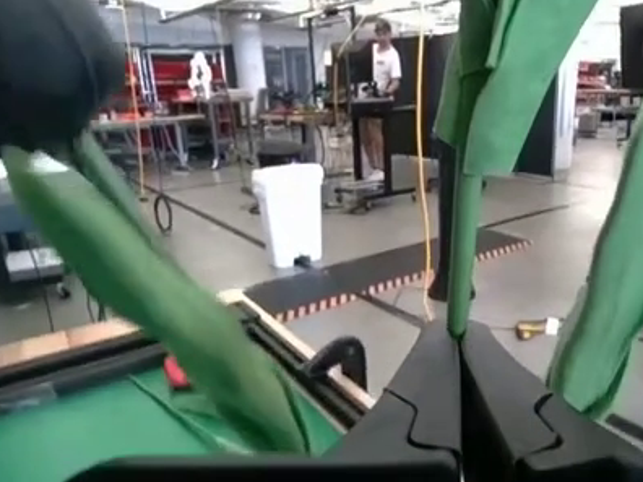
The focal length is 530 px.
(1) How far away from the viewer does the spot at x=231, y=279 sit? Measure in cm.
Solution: Around 344.3 cm.
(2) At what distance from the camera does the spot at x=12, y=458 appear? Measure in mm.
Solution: Around 489 mm.
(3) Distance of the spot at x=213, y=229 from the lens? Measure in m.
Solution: Roughly 4.610 m.
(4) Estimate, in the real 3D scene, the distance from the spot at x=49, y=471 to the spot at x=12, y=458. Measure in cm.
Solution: Straight line: 4.6 cm.
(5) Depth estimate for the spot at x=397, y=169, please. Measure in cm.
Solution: Close to 526.6 cm.
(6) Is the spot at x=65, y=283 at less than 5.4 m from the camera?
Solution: yes
